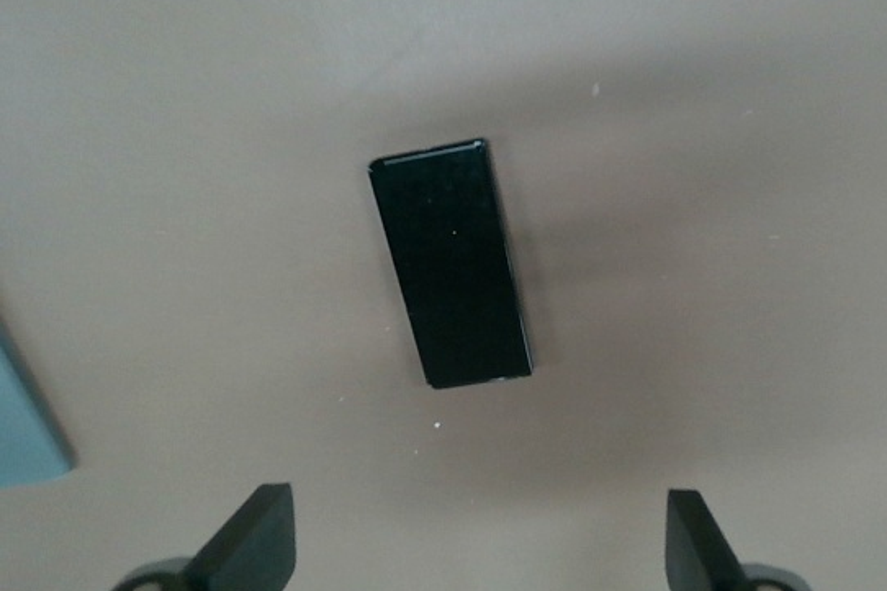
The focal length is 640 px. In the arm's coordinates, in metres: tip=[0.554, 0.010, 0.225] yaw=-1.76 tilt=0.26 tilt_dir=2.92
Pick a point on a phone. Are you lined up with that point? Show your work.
Phone: at (434, 195)
Going straight down, the gripper lands at: (508, 222)
Offset right in the image ≈ -0.043 m
Offset up in the image ≈ 0.019 m
Image right, in the arm's axes = (cos(yaw), sin(yaw)) = (cos(-1.76), sin(-1.76)) = (-0.188, -0.982)
Image up, in the arm's axes = (-sin(yaw), cos(yaw)) = (0.982, -0.188)
Move = offset right × image right + offset up × image up = -0.043 × (-0.188, -0.982) + 0.019 × (0.982, -0.188) = (0.027, 0.039) m
Goal = tip + move = (0.554, 0.010) + (0.027, 0.039) = (0.581, 0.049) m
Distance to move = √(0.027² + 0.039²) = 0.047 m
Lined up (within 0.02 m)? 0.047 ≥ 0.02, so no
